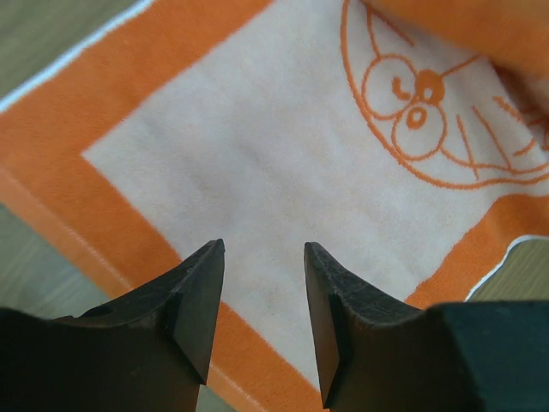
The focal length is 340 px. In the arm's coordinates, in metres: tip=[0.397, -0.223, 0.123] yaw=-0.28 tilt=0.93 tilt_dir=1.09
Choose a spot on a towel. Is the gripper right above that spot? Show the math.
Towel: pixel (262, 124)
Where the gripper would land: (232, 234)
Offset right in the image ≈ 0.022 m
Offset up in the image ≈ 0.082 m
Image right, in the arm's axes = (cos(yaw), sin(yaw)) = (cos(-0.28), sin(-0.28)) = (0.961, -0.276)
Image up, in the arm's axes = (-sin(yaw), cos(yaw)) = (0.276, 0.961)
Move = offset right · image right + offset up · image up = 0.022 · (0.961, -0.276) + 0.082 · (0.276, 0.961) = (0.044, 0.073) m
Goal = tip + move = (0.397, -0.223) + (0.044, 0.073) = (0.441, -0.150) m
Length of the move = √(0.044² + 0.073²) = 0.085 m
Lined up (within 0.02 m)? 0.085 ≥ 0.02, so no
